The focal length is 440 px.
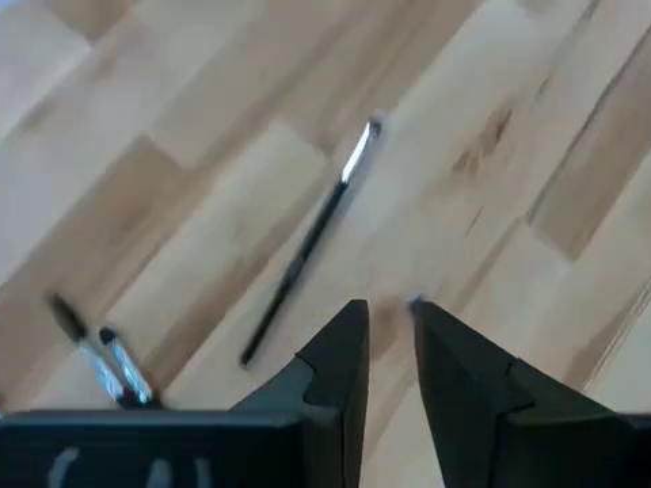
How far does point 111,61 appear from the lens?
221 mm

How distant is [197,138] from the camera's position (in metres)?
0.222

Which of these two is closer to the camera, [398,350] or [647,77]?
[398,350]

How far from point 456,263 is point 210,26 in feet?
0.574

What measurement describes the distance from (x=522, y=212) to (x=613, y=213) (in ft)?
0.186

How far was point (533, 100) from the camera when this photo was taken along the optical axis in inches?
9.41

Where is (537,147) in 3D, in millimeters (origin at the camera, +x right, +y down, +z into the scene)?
(119, -54, 238)

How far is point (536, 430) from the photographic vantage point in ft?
0.163

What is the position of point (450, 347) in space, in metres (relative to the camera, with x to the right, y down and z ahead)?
(0.023, 0.019, 0.077)

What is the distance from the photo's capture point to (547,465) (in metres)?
0.047

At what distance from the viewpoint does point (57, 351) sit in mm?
209

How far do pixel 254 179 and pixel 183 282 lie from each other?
2.38 inches

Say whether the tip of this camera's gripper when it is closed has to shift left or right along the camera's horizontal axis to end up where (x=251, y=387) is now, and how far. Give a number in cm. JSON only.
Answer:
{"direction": "left", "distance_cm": 5.4}

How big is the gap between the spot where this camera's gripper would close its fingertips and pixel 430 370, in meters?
0.021

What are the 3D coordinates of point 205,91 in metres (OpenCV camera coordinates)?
(-0.059, -0.076, 0.224)

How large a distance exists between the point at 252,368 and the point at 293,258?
0.187ft

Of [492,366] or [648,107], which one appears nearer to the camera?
[492,366]

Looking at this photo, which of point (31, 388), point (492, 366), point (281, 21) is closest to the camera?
point (492, 366)

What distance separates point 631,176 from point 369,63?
6.49 inches

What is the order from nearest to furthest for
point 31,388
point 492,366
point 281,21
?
point 492,366 < point 31,388 < point 281,21

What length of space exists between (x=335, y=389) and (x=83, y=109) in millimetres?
212

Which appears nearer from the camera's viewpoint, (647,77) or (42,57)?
(42,57)

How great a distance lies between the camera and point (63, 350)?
0.209 metres

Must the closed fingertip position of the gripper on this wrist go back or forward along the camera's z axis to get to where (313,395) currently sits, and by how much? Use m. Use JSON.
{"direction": "back", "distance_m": 0.047}

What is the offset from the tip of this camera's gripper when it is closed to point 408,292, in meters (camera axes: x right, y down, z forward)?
(0.025, 0.005, 0.117)

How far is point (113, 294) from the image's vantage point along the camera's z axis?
0.699 ft

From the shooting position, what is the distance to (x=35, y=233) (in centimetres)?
21.2
